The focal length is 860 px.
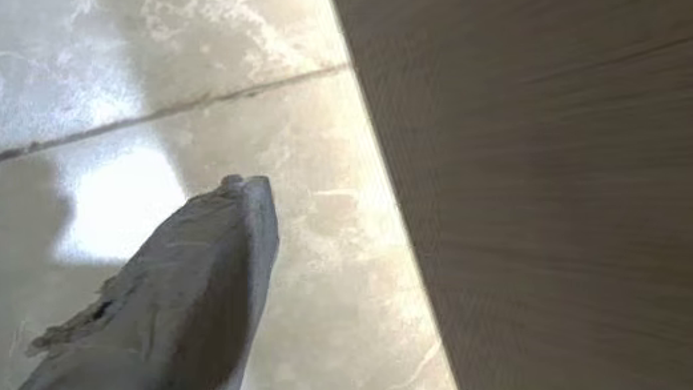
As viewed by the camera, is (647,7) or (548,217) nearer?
(647,7)

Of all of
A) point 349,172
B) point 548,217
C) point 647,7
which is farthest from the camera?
point 349,172

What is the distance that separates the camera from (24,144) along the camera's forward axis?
0.545m

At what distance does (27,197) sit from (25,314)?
0.068m

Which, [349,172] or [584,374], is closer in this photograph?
[584,374]

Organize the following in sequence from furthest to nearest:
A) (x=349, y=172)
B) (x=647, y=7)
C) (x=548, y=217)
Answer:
1. (x=349, y=172)
2. (x=548, y=217)
3. (x=647, y=7)

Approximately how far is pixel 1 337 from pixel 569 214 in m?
0.409

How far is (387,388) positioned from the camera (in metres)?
0.596

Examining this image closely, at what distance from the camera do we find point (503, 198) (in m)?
0.264

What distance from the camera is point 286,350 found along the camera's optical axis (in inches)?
22.78

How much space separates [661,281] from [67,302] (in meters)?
0.428

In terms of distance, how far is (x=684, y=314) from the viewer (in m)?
0.189

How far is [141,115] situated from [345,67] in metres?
0.131

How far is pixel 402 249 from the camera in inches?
23.69

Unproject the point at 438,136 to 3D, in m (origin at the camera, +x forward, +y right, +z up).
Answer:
(0.299, 0.032, 0.020)

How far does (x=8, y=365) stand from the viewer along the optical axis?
1.772ft

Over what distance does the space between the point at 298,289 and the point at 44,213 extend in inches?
6.06

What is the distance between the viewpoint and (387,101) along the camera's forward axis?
33.8 centimetres

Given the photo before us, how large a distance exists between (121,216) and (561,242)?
14.71 inches

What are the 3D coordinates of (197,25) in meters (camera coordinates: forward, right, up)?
(0.572, -0.088, 0.103)

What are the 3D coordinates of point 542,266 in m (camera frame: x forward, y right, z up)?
(0.252, 0.058, -0.021)

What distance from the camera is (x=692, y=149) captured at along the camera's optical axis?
173mm
